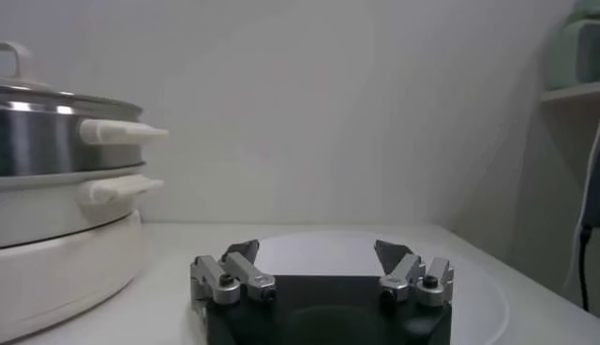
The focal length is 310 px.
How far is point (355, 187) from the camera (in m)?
0.697
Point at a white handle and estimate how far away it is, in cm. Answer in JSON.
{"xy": [100, 132], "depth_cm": 29.7}
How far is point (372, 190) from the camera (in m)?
0.701
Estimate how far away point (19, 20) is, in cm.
61.6
